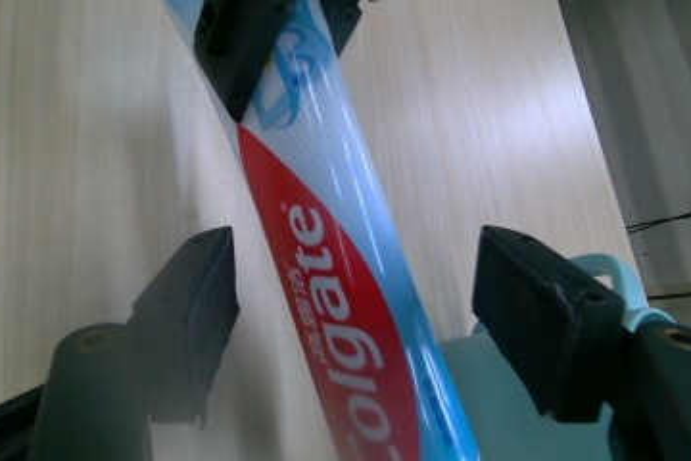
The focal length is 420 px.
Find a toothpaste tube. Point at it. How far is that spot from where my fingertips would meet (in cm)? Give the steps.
Where the fingertips would meet: at (351, 254), depth ≈ 11.2 cm
Toothpaste tube: at (388, 396), depth ≈ 10.0 cm
Forward = object depth − fingertip depth = 10.0 − 11.2 = -1.2 cm
Right of the fingertips ≈ 0.8 cm
Down from the fingertips ≈ 3.4 cm
Straight-line distance = √(forward² + right² + down²) = √((-1.2)² + 0.8² + 3.4²) = 3.7 cm
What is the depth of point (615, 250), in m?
0.400
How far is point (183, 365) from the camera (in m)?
0.068
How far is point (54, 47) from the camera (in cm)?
15.9
